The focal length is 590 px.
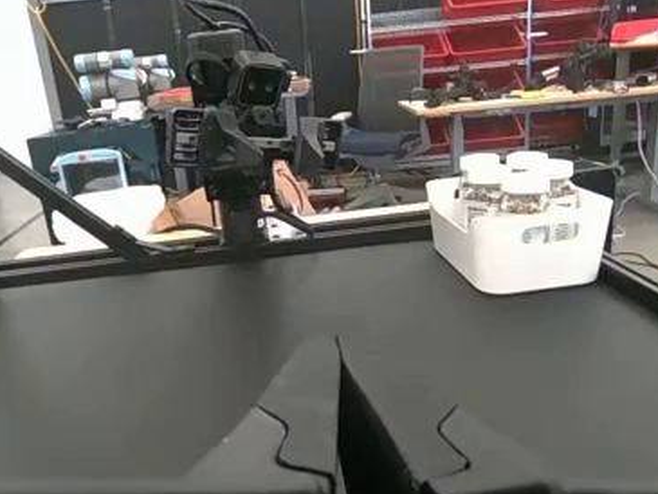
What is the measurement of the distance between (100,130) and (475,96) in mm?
2250

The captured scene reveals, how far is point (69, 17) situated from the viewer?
4.133 meters

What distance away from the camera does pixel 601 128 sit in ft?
14.268

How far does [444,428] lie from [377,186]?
4.520 metres

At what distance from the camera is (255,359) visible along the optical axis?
1.656ft

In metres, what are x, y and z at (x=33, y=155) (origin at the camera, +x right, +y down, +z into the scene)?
(-1.396, -0.430, 2.650)

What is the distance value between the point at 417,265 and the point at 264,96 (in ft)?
0.869

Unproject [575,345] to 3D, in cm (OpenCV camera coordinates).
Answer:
(20.2, 8.1, 49.5)

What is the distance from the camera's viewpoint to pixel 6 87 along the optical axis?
409.4 cm

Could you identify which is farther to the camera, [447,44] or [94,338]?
[447,44]

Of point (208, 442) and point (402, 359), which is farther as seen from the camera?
point (402, 359)

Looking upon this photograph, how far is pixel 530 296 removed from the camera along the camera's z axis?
0.589m

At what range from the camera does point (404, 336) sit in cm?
52.8

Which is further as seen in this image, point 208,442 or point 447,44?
point 447,44

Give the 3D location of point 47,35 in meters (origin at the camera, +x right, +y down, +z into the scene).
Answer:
(-2.067, -1.555, 4.134)

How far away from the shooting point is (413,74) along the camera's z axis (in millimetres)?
3994

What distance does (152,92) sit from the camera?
3.023 m

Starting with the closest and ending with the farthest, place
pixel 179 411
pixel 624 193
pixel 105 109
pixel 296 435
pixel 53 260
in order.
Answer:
1. pixel 296 435
2. pixel 179 411
3. pixel 53 260
4. pixel 105 109
5. pixel 624 193

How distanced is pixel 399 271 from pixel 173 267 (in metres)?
0.292

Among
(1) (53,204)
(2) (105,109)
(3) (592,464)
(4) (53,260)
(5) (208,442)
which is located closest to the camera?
(3) (592,464)

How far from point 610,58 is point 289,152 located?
367.3 centimetres

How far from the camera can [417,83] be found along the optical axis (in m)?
4.004

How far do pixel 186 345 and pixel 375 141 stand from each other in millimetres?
3756
